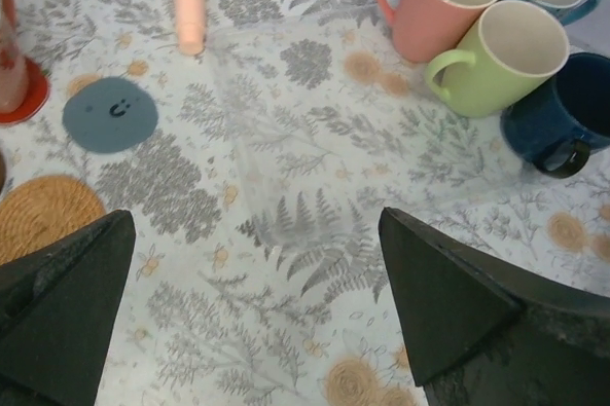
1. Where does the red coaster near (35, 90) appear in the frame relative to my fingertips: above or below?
The red coaster near (35, 90) appears above the fingertips in the frame.
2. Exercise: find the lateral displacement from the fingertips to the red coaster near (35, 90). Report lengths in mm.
The lateral offset of the red coaster near (35, 90) from the gripper fingertips is 219 mm left.
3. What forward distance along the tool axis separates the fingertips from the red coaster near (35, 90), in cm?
For the fingertips to be even with the red coaster near (35, 90), the arm must advance 25.3 cm.
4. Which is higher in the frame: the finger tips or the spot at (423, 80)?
The spot at (423, 80) is higher in the frame.
